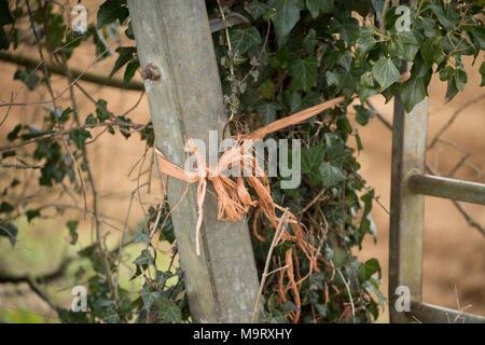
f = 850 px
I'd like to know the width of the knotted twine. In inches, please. Roughly 9.4 inches.
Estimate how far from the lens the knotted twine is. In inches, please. Roughly 42.3 inches.
